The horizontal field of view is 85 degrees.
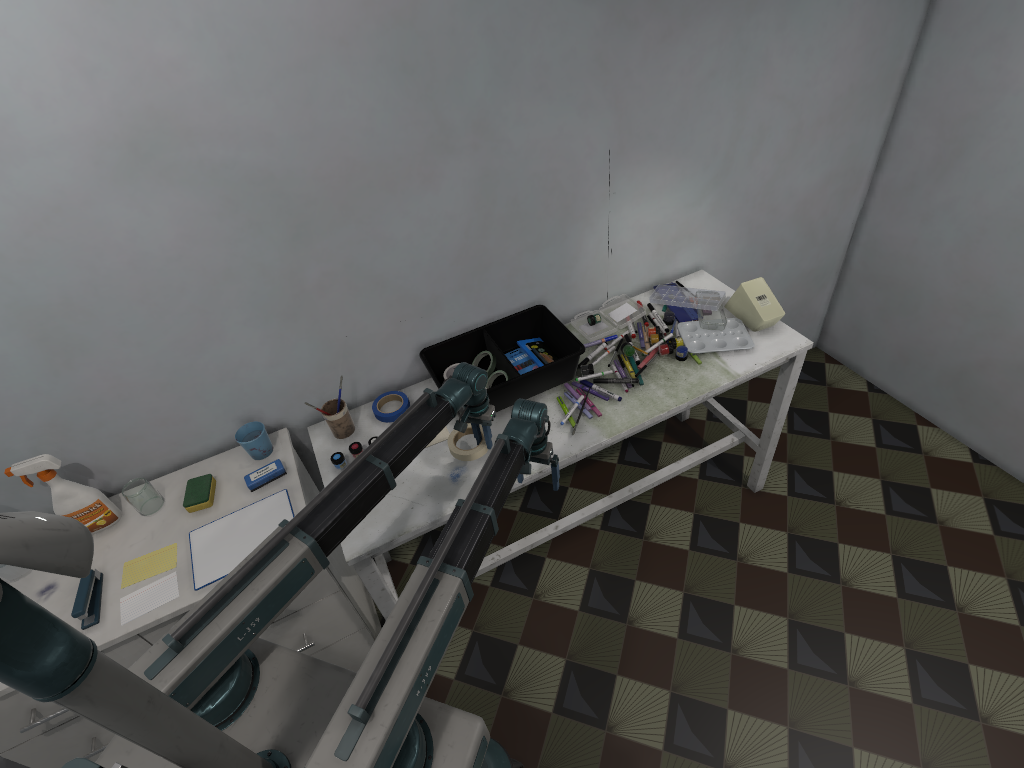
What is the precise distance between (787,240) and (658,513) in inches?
47.26

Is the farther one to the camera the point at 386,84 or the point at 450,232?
the point at 450,232

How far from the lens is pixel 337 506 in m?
1.056

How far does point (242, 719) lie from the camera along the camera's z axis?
0.938 m

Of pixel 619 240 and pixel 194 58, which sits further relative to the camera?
pixel 619 240

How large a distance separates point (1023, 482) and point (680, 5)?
2.154m

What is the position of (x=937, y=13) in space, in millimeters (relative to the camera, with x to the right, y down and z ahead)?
(1386, -1207, 1827)

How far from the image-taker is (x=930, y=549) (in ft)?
6.572

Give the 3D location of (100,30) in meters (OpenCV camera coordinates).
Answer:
(-0.742, -0.637, 1.011)

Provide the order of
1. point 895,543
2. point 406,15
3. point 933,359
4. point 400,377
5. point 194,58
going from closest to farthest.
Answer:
point 194,58 < point 406,15 < point 400,377 < point 895,543 < point 933,359

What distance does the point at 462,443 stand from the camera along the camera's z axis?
1599mm

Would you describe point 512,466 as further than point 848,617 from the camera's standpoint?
No

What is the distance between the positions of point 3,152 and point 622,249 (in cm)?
155.6

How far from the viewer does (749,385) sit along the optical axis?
8.804 feet

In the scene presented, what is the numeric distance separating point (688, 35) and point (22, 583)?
2.220 meters

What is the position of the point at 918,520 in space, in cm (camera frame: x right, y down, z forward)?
(151.3, 50.8, 208.8)

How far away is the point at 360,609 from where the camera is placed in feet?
5.638

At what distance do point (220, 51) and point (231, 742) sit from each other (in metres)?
1.207

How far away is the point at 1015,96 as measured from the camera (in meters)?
1.726

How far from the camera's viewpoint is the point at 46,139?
3.498 feet

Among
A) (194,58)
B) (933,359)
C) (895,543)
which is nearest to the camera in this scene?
(194,58)

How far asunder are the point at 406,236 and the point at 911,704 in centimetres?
200.3

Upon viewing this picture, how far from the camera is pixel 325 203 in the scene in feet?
4.467
